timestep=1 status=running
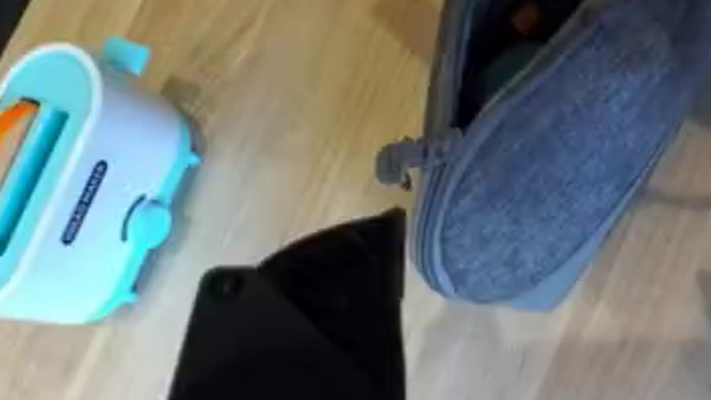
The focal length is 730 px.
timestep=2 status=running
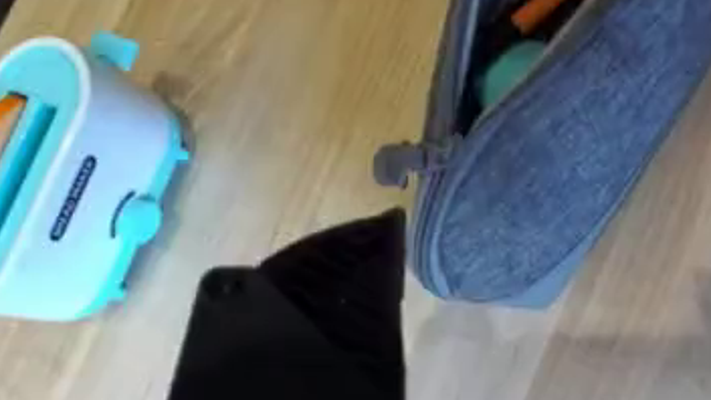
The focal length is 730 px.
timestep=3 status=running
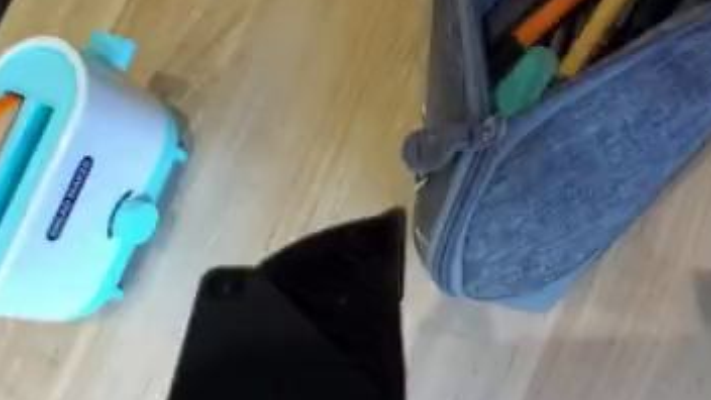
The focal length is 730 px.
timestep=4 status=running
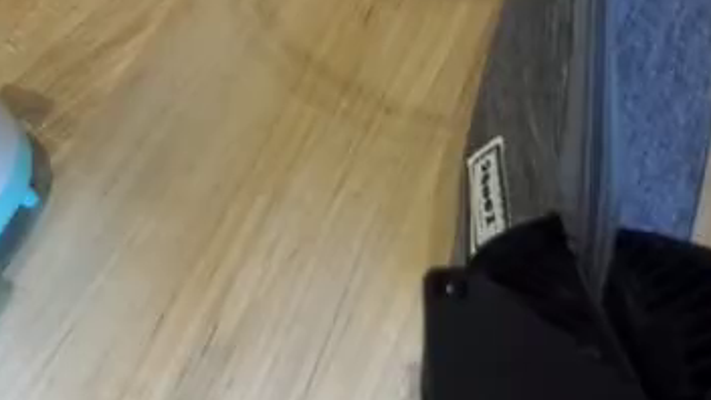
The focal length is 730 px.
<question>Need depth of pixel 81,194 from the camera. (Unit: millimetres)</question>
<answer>Approximately 307 millimeters</answer>
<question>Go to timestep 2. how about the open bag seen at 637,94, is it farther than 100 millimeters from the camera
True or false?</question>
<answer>True</answer>
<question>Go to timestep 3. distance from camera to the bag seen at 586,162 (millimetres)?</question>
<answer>Approximately 292 millimeters</answer>
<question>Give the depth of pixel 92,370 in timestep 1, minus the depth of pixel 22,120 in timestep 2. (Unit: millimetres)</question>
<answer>71 millimeters</answer>
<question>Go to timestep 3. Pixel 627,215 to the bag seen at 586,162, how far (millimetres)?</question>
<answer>Approximately 38 millimeters</answer>
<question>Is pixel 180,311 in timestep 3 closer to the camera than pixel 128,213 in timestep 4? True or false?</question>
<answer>False</answer>
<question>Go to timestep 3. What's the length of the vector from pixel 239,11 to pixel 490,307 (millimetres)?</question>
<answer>Approximately 234 millimeters</answer>
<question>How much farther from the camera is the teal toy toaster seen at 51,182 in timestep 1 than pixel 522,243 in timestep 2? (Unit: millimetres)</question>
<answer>55 millimeters</answer>
